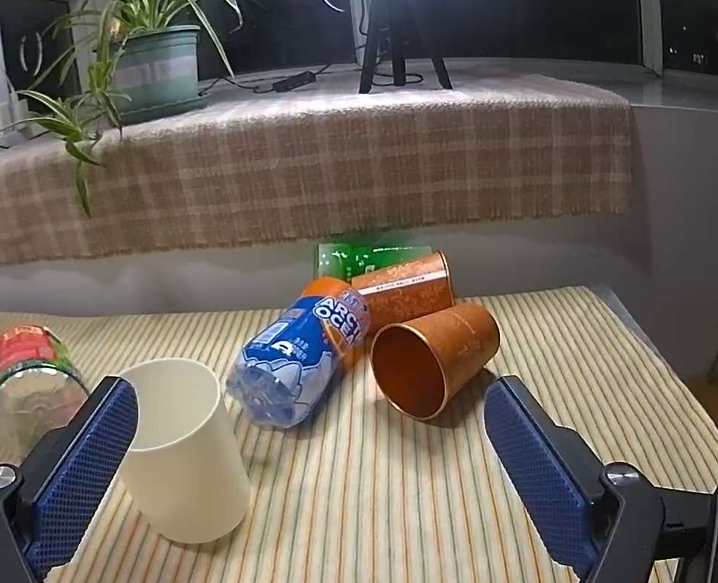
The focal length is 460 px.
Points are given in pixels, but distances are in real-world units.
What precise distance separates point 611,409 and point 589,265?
0.25 m

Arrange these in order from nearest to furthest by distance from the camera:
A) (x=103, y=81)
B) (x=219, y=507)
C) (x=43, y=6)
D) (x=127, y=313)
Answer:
1. (x=219, y=507)
2. (x=103, y=81)
3. (x=127, y=313)
4. (x=43, y=6)

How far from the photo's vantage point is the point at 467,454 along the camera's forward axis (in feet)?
0.97

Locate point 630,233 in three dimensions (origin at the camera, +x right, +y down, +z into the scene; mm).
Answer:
(335, -63, 490)

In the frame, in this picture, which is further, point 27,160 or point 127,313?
point 127,313

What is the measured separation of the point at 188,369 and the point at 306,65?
1.06m

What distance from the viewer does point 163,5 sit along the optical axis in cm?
47.6

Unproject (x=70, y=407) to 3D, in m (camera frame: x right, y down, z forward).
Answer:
(-0.204, 0.088, 0.276)

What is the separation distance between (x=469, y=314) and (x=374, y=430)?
11.1cm

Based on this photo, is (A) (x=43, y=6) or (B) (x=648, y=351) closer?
(B) (x=648, y=351)

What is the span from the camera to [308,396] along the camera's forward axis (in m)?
0.31

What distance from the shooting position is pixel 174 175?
0.43m

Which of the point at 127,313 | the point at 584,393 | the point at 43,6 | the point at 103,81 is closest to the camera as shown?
the point at 584,393

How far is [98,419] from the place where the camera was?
0.09 meters

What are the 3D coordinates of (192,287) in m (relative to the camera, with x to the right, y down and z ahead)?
(-0.188, -0.003, 0.496)

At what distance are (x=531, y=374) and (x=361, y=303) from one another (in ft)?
0.51

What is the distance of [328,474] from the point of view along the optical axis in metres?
0.29

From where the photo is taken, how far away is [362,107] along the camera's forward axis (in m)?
0.41

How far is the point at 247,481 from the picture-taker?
0.26m

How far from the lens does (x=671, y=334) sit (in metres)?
0.57

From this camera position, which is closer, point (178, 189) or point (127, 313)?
point (178, 189)

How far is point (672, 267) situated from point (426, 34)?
442 millimetres

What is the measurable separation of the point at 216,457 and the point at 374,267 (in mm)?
265
